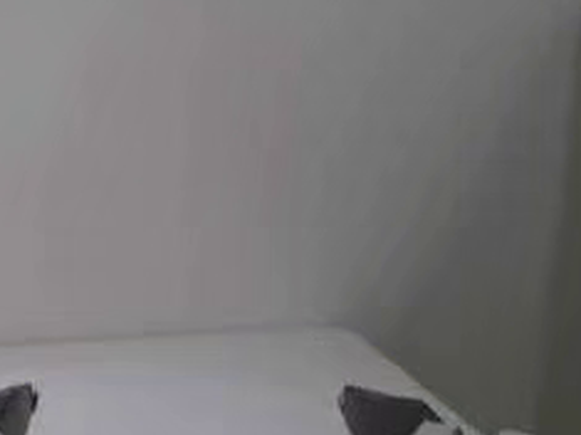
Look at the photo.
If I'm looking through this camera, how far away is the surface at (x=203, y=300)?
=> 0.700 metres
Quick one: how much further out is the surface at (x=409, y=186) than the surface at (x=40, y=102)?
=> 0.108 metres
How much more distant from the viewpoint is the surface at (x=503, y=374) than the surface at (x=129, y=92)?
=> 0.148 metres
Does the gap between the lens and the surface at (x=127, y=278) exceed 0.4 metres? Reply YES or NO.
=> YES
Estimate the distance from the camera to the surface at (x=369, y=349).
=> 0.667 metres
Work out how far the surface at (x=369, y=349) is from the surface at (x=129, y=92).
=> 0.284 metres
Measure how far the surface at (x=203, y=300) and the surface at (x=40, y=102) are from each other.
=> 0.218 metres
